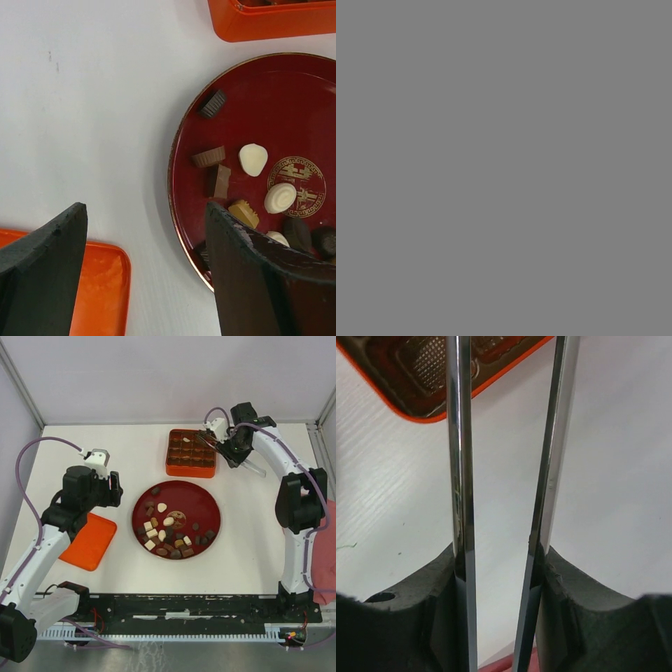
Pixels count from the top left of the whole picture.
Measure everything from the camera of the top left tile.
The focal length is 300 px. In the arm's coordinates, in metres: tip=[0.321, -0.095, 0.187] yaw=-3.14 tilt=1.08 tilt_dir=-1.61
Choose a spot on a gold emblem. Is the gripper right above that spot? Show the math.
Gold emblem: pixel (297, 185)
Spot straight below the gripper: (135, 218)
Error right in the picture ~ 0.182 m
Error up in the picture ~ 0.036 m
Picture right, in the arm's axes = (cos(yaw), sin(yaw)) = (cos(-3.14), sin(-3.14)) = (-1.000, -0.002)
Picture up, in the arm's axes = (-sin(yaw), cos(yaw)) = (0.002, -1.000)
Move = error right * picture right + error up * picture up = 0.182 * (-1.000, -0.002) + 0.036 * (0.002, -1.000) = (-0.182, -0.036) m
Goal = tip + move = (0.321, -0.095) + (-0.182, -0.036) = (0.139, -0.131) m
Distance to move = sqrt((-0.182)**2 + (-0.036)**2) = 0.186 m
Lined up (within 0.02 m)? 0.186 >= 0.02, so no
